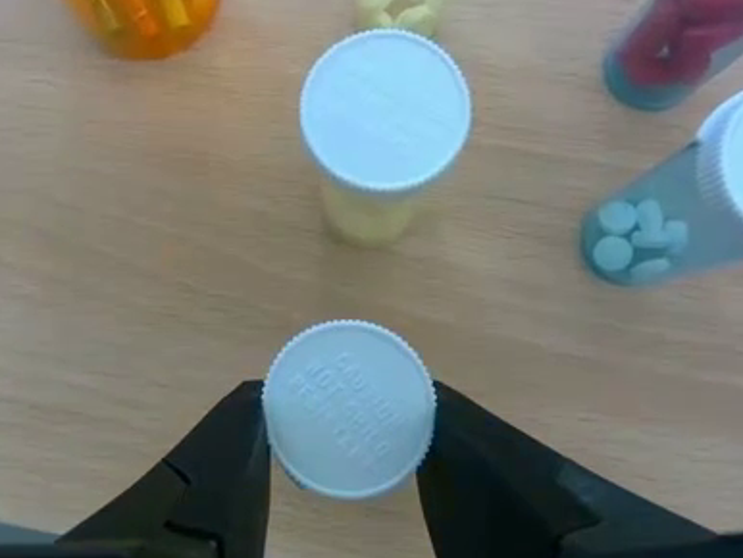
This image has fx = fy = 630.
[request] Ignore everything else; how wide is the white-capped bottle at (x=347, y=406) in m?
[reply] 0.026
[request] What's the as-the-crow-flies distance from the yellowish bottle at (x=385, y=129) to the white-capped bottle at (x=347, y=406) in m?
[reply] 0.043
[request] How far into the scene is the white-capped bottle at (x=347, y=406), counting from the camera in m?
[reply] 0.094
